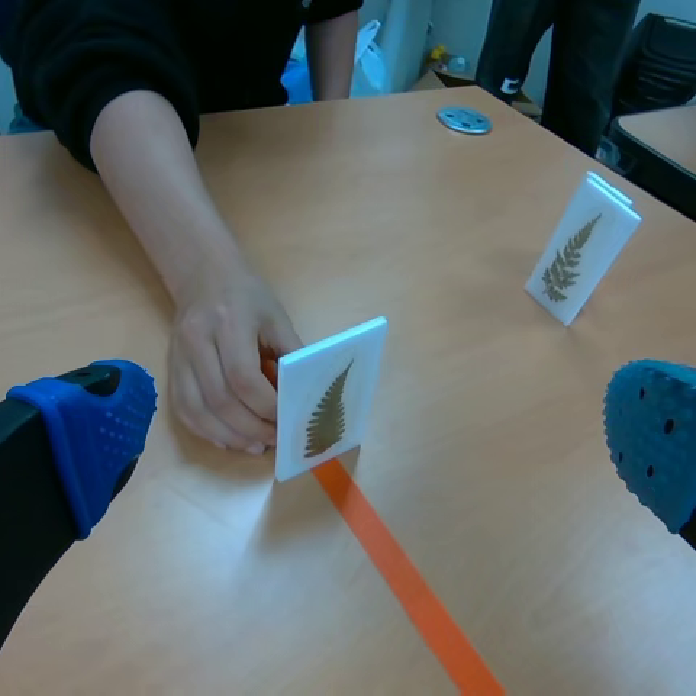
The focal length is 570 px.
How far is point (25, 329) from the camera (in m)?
0.384
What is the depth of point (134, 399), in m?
0.104
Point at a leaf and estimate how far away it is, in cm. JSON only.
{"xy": [560, 274], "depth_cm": 49.5}
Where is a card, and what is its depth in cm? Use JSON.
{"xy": [328, 380], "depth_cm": 30.3}
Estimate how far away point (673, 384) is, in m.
0.093
